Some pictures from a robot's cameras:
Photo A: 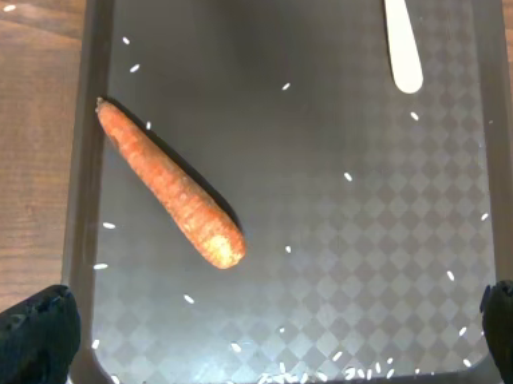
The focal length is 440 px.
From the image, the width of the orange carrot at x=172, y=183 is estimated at 2.1 cm.
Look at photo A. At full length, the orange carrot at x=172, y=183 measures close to 13.2 cm.
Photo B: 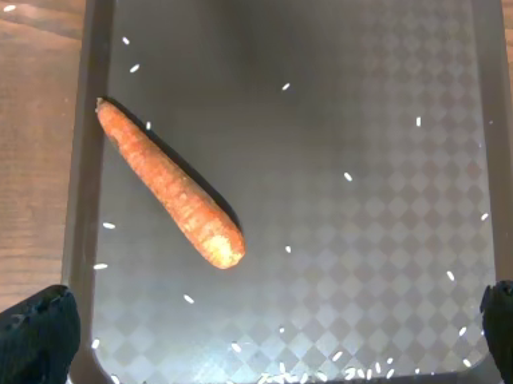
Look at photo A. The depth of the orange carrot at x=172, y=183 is 25.5 cm.
